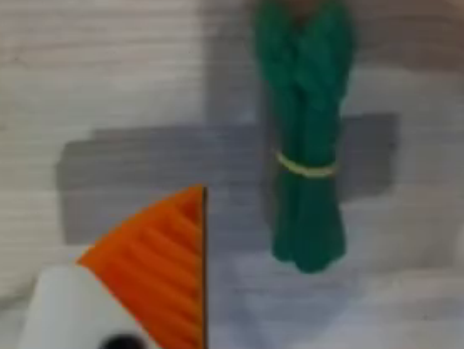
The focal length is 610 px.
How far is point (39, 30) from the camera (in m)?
0.207
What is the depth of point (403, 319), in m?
0.270
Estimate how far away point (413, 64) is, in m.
0.228
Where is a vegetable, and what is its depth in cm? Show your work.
Position in the image: (304, 146)
Endpoints: (304, 17), (304, 273)
Span in pixels = 273 - 17 = 256 px
Physical span ≈ 9.4 cm
Depth = focal length * physical span / span in pixels = 610 * 9.4 / 256 = 22.4 cm
